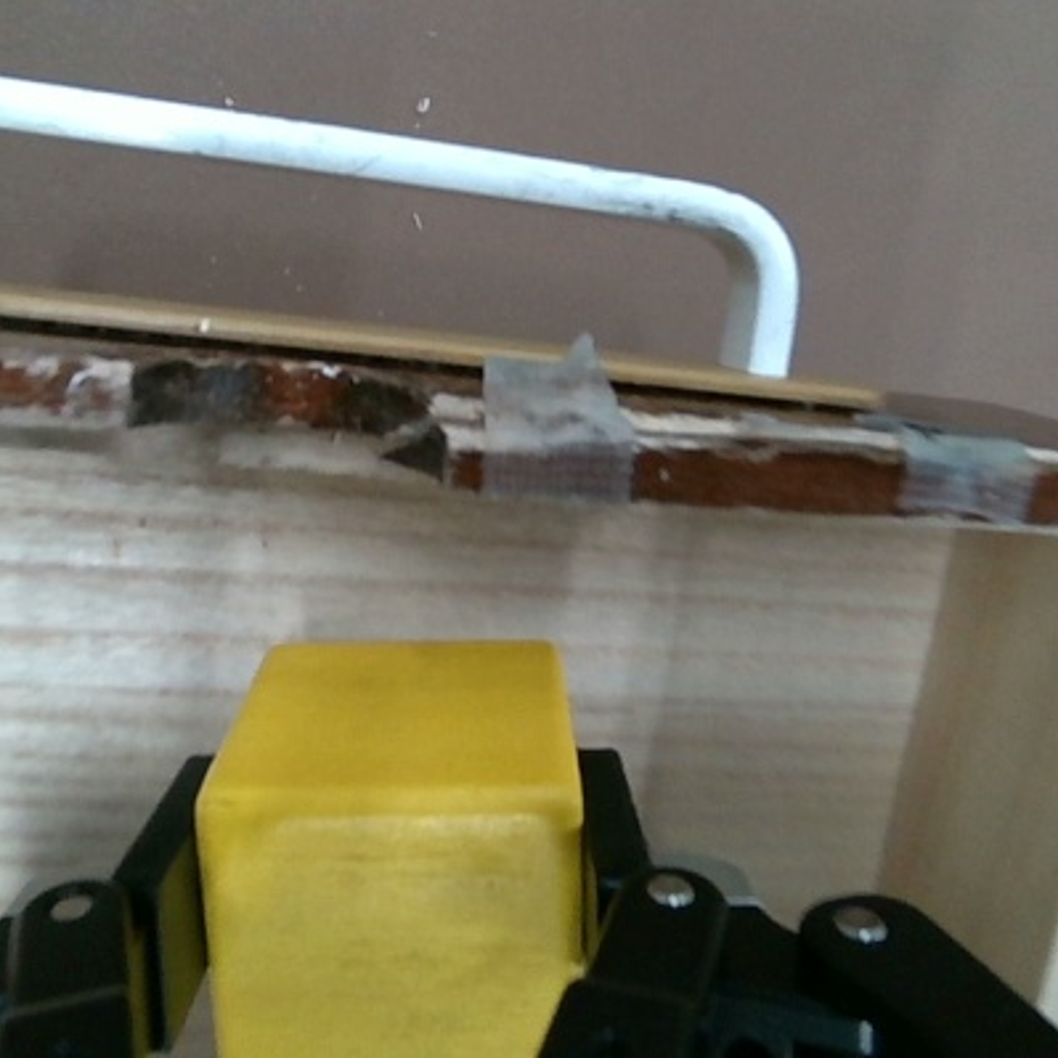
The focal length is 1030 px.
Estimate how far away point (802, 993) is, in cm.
10.4
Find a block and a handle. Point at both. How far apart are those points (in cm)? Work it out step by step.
Block: at (385, 844), depth ≈ 12.5 cm
Handle: at (250, 144), depth ≈ 15.4 cm
Offset across the image ≈ 9.6 cm
Depth offset = 15.4 - 12.5 = 2.9 cm
Total distance = sqrt(offset across the image^2 + depth offset^2) = sqrt(9.6^2 + 2.9^2) = 10.0 cm
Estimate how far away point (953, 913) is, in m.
0.219
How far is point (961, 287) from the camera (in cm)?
34.4
